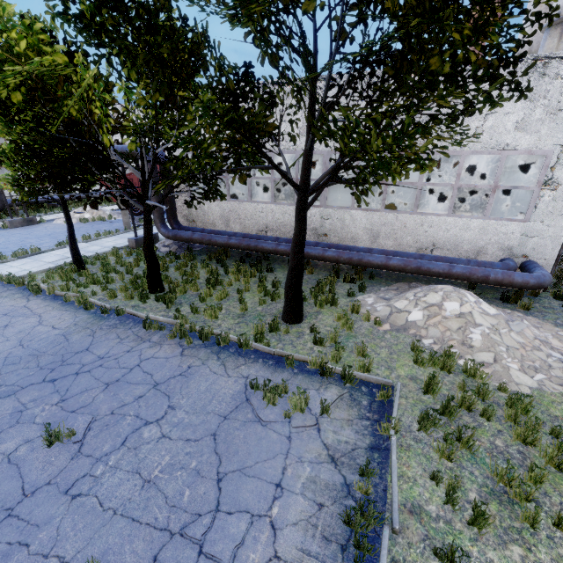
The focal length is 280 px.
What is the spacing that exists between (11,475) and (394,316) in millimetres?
9455

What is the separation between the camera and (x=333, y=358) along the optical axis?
7.22 metres

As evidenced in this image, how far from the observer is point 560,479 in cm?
461

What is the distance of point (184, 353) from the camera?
7512 millimetres

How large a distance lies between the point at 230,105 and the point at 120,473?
6756mm

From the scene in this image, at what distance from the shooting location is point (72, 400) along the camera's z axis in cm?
599

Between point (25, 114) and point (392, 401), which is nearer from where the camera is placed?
point (392, 401)

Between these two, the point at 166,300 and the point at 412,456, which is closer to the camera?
the point at 412,456

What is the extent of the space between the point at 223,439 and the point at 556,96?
1408cm

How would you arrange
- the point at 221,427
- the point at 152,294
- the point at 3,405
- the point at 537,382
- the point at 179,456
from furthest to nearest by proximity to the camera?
the point at 152,294 > the point at 537,382 > the point at 3,405 > the point at 221,427 > the point at 179,456

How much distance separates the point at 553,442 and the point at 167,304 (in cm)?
1018

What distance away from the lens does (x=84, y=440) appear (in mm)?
5156

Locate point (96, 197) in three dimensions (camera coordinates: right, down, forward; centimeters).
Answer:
(-583, -265, 887)

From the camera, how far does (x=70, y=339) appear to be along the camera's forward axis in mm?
8000

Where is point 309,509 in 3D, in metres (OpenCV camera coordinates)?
(0.41, 3.38, 4.17)

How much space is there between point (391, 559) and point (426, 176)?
22886 mm

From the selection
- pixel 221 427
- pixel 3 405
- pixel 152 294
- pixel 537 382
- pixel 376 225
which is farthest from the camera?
pixel 376 225

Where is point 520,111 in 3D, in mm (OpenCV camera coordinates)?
(8199, -5844, 9664)

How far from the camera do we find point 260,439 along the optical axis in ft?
17.1

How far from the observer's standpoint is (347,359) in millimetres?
7355

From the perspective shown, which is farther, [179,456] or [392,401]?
[392,401]

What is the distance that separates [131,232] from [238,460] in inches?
748

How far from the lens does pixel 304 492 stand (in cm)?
439
